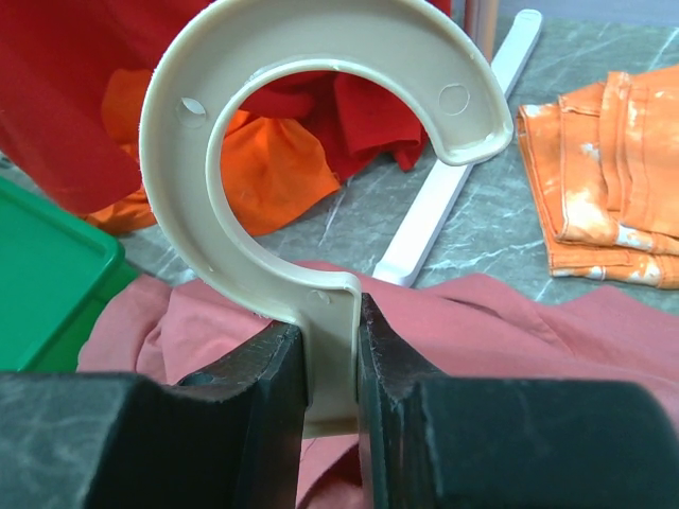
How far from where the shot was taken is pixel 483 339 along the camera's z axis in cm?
28.2

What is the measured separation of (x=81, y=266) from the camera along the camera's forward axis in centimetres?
42.9

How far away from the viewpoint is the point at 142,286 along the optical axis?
1.199ft

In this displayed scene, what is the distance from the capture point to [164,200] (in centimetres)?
9.6

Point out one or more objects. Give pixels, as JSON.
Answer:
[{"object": "hanger", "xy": [175, 148]}]

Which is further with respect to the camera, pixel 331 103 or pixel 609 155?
pixel 331 103

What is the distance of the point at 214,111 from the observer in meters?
0.092

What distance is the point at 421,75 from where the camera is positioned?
0.304ft

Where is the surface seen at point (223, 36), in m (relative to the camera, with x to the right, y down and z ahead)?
(-0.025, -0.044, 0.084)

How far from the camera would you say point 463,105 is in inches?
3.78

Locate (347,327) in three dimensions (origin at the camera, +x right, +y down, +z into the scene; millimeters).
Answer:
(0, 20, 112)

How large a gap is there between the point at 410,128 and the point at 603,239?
0.192 metres

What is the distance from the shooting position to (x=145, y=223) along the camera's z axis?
0.442m

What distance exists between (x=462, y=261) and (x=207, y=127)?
0.304 m

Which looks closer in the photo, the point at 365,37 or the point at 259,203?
the point at 365,37

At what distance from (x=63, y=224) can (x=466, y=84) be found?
1.375 feet

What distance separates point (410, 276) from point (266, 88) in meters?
0.212
